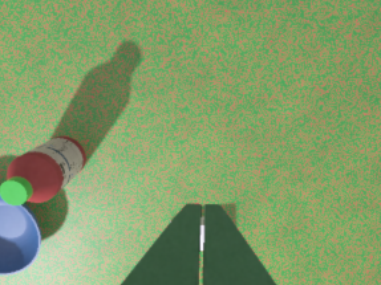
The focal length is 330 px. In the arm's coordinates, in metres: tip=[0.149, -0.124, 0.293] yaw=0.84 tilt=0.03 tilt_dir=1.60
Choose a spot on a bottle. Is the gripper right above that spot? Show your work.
Bottle: at (43, 171)
Where the gripper would land: (200, 103)
Gap right in the image ~ -0.186 m
Gap up in the image ~ -0.070 m
Image right, in the arm's axes = (cos(yaw), sin(yaw)) = (cos(0.84), sin(0.84)) = (0.667, 0.745)
Image up, in the arm's axes = (-sin(yaw), cos(yaw)) = (-0.745, 0.667)
Move = gap right * image right + gap up * image up = -0.186 * (0.667, 0.745) + (-0.070) * (-0.745, 0.667) = (-0.072, -0.185) m
New position = tip + move = (0.149, -0.124) + (-0.072, -0.185) = (0.077, -0.309) m
Distance to move = sqrt((-0.072)**2 + (-0.185)**2) = 0.199 m
Lined up (within 0.02 m)? 0.199 >= 0.02, so no
